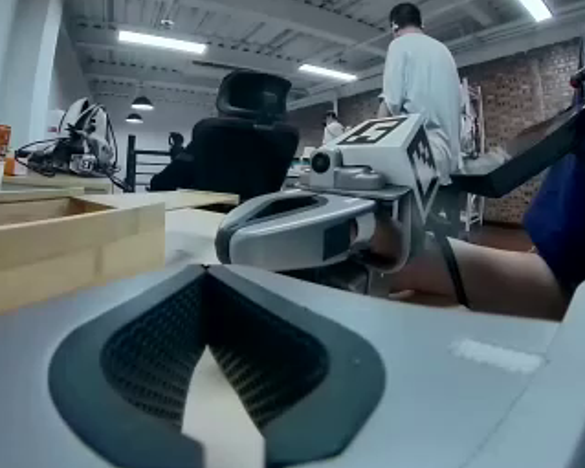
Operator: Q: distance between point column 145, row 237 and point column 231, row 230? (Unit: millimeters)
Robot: ~99 millimeters
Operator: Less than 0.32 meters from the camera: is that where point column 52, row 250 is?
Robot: yes
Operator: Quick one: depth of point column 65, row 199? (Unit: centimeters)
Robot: ~23.4 centimeters
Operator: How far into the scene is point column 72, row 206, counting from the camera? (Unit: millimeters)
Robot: ~240 millimeters
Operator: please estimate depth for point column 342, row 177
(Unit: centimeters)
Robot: ~23.4 centimeters
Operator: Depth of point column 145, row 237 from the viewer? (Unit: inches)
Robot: ~8.7 inches
